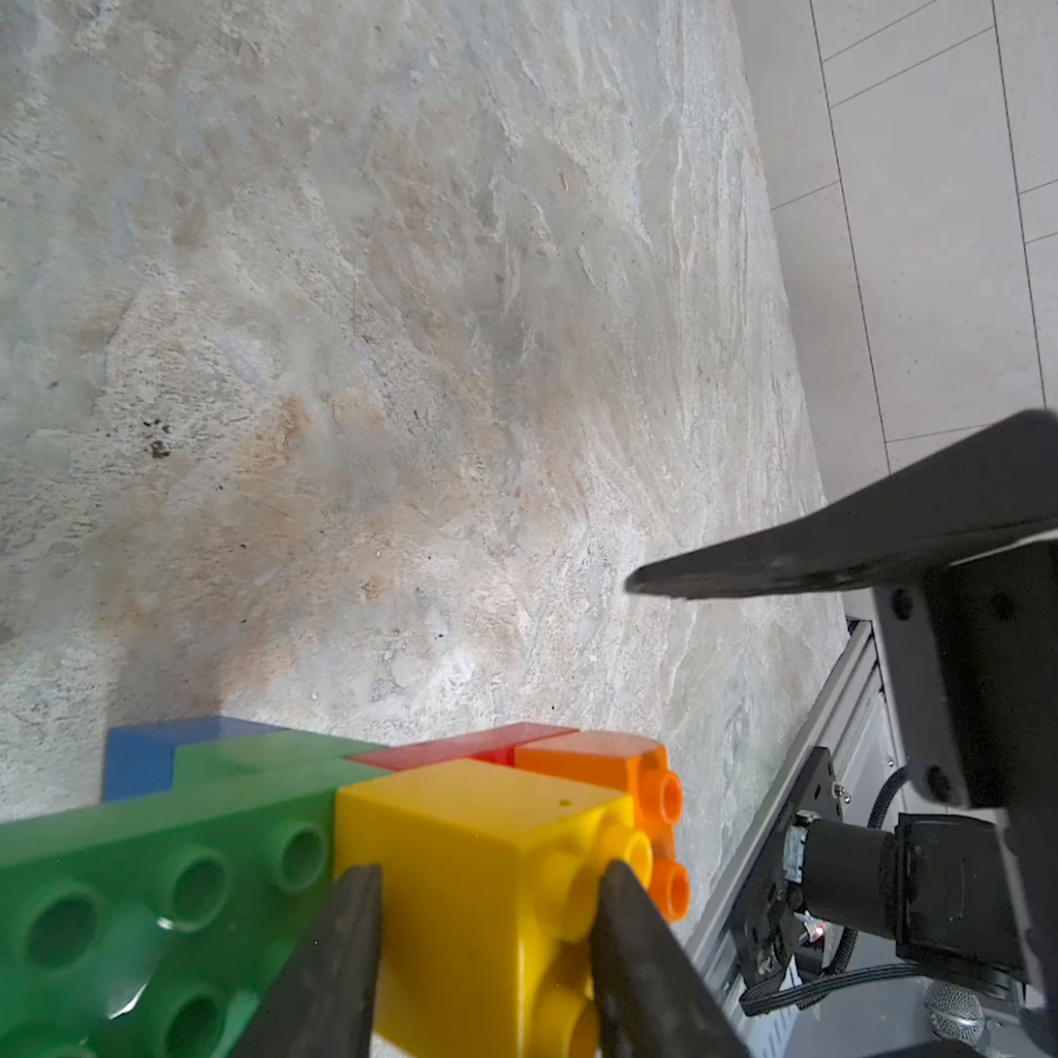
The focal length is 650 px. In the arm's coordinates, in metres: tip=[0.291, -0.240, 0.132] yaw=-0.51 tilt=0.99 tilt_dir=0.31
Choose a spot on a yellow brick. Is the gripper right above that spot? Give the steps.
Yellow brick: at (491, 845)
Spot straight below the gripper: (165, 778)
Offset right in the image ≈ -0.013 m, after correcting for the viewing angle (in raw pixels, the point is right of the landing spot)
Offset up in the image ≈ 0.010 m, after correcting for the viewing angle (in raw pixels, the point is below the landing spot)
Image right, in the arm's axes = (cos(yaw), sin(yaw)) = (cos(-0.51), sin(-0.51)) = (0.873, -0.488)
Image up, in the arm's axes = (-sin(yaw), cos(yaw)) = (0.488, 0.873)
Move = offset right × image right + offset up × image up = -0.013 × (0.873, -0.488) + 0.010 × (0.488, 0.873) = (-0.006, 0.015) m
Goal = tip + move = (0.291, -0.240) + (-0.006, 0.015) = (0.285, -0.225) m
Length of the move = √((-0.006)² + 0.015²) = 0.016 m
Lined up (within 0.02 m)? 0.016 < 0.02, so yes
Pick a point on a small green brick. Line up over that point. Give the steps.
Small green brick: at (123, 917)
Spot straight below the gripper: (165, 778)
Offset right in the image ≈ -0.044 m
Offset up in the image ≈ 0.002 m
Image right, in the arm's axes = (cos(yaw), sin(yaw)) = (cos(-0.51), sin(-0.51)) = (0.873, -0.488)
Image up, in the arm's axes = (-sin(yaw), cos(yaw)) = (0.488, 0.873)
Move = offset right × image right + offset up × image up = -0.044 × (0.873, -0.488) + 0.002 × (0.488, 0.873) = (-0.037, 0.023) m
Goal = tip + move = (0.291, -0.240) + (-0.037, 0.023) = (0.254, -0.217) m
Length of the move = √((-0.037)² + 0.023²) = 0.044 m
Lined up already (within 0.02 m)? 0.044 ≥ 0.02, so no
